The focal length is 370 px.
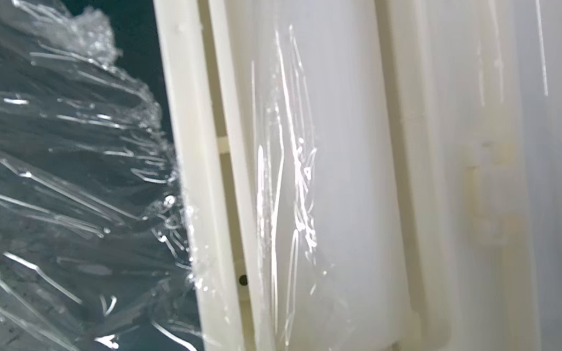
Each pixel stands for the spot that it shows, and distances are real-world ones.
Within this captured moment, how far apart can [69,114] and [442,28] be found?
0.478ft

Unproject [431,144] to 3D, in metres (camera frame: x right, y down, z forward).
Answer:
(0.045, -0.008, 0.117)

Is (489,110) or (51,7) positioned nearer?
(489,110)

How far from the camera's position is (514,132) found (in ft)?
0.392

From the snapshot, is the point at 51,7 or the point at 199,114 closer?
the point at 199,114

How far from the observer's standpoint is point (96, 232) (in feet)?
0.513

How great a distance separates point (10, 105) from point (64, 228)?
5.4 centimetres

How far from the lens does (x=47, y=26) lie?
6.16 inches

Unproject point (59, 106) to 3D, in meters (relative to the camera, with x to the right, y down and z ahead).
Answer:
(-0.097, -0.028, 0.155)

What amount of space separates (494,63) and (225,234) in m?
0.093

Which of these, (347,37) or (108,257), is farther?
(108,257)

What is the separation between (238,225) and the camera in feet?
0.358

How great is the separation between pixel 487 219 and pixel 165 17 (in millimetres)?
109

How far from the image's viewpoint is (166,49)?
0.329 feet

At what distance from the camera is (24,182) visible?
14.9 centimetres

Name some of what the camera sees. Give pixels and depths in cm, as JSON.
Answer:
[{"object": "roll", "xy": [334, 108], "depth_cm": 11.7}]

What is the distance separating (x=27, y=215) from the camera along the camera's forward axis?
14.9 cm

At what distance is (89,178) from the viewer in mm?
156
